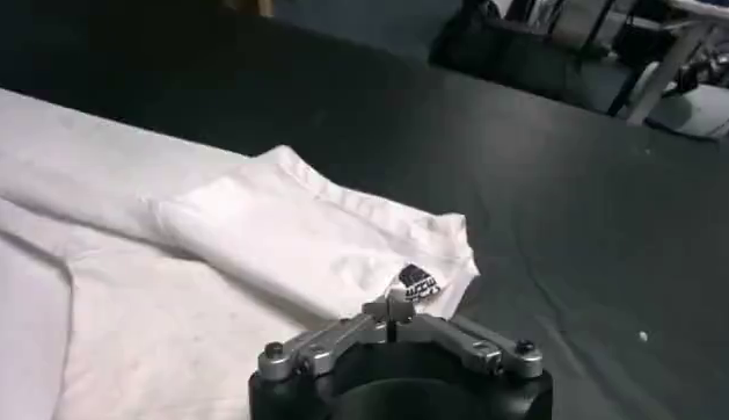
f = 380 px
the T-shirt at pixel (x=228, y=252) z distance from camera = 248 millimetres
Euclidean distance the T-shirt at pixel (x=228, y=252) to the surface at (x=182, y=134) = 170 millimetres
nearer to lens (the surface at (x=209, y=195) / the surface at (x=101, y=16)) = the surface at (x=209, y=195)
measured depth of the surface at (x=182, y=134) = 358 millimetres
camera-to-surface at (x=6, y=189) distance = 277 millimetres
